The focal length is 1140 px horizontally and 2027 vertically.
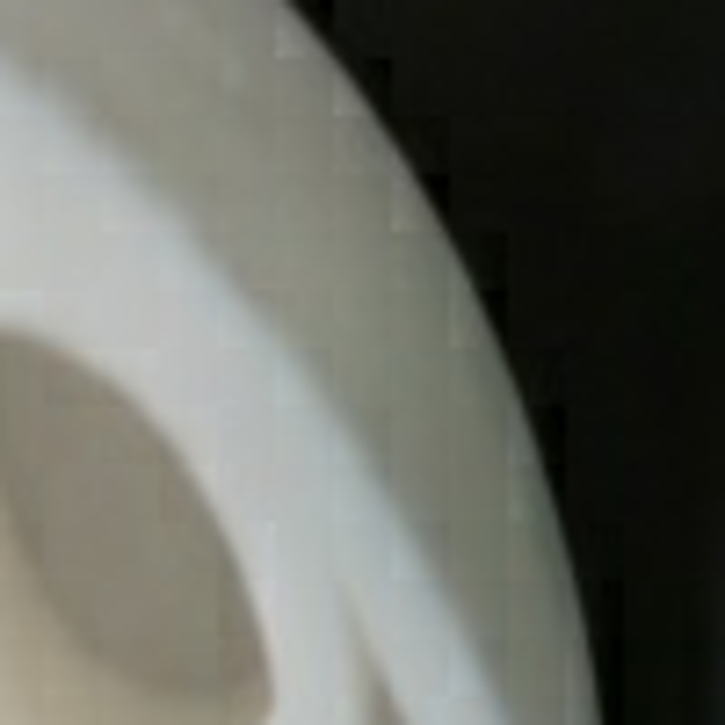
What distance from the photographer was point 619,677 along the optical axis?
8.7 centimetres

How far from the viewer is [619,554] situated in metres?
0.086

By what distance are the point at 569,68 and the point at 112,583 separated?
3.8 cm

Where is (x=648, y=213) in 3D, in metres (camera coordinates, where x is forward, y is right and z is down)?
(0.081, 0.021, -0.006)

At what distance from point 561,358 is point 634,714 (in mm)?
18

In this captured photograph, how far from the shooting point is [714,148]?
0.080 m

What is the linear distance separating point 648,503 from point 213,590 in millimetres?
32

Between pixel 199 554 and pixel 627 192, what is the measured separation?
1.36 inches

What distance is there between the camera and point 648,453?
0.276 feet

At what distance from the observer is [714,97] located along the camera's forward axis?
0.079 m

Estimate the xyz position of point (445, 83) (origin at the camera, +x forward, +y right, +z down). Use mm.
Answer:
(81, 6, -11)

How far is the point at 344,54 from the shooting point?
0.269 ft

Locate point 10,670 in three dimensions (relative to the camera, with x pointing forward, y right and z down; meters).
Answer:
(0.079, -0.023, 0.011)

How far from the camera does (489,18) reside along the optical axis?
80 mm

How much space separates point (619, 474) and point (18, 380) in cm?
4.2

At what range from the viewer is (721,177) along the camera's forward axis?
8.0 centimetres

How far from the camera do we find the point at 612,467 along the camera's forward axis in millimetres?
85
